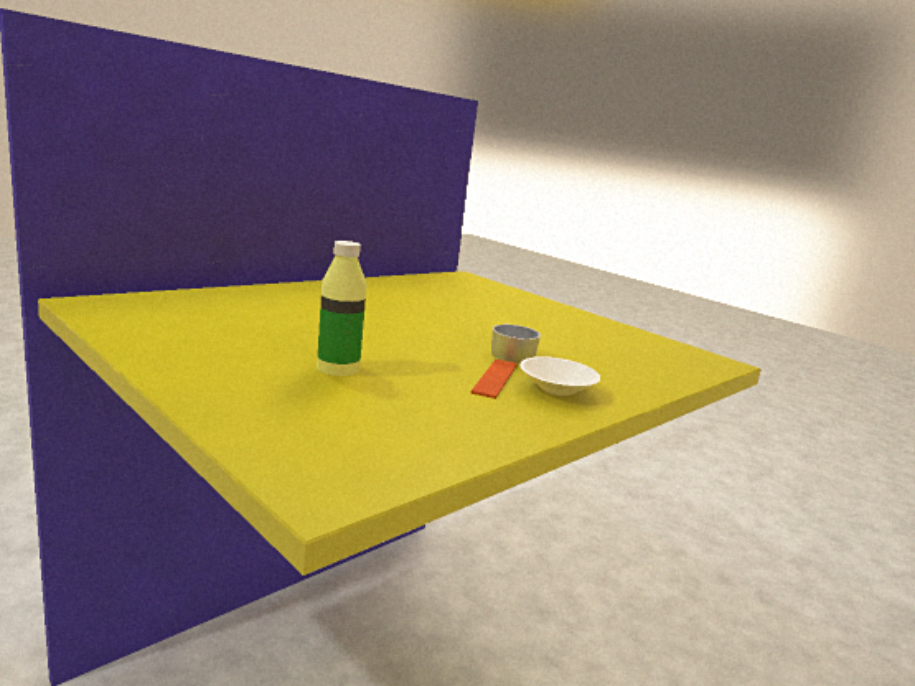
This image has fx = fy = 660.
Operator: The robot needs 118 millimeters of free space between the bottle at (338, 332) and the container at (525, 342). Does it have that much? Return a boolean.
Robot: true
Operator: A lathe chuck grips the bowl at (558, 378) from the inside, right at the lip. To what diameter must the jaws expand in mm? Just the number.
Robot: 95
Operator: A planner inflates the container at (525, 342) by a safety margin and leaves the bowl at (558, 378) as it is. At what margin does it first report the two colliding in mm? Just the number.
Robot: 41
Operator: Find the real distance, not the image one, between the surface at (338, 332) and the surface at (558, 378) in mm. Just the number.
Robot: 294
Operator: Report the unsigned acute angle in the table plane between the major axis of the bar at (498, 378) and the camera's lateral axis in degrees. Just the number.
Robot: 74
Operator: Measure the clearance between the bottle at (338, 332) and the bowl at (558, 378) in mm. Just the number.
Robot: 202
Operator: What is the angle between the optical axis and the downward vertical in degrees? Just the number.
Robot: 73
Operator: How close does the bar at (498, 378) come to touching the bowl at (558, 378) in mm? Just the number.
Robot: 25
